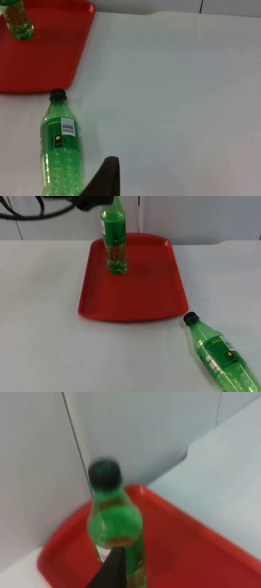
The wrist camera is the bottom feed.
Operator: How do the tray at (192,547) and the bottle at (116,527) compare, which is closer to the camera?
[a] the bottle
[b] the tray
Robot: a
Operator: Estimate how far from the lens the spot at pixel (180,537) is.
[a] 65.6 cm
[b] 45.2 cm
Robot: b
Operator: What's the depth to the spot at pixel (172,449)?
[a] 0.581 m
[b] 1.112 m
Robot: a
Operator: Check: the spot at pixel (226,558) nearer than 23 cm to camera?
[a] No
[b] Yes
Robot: a
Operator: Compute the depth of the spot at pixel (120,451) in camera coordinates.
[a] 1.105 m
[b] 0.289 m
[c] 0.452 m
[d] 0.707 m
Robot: c
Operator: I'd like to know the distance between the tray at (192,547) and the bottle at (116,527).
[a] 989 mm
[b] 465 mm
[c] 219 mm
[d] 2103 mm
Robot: c
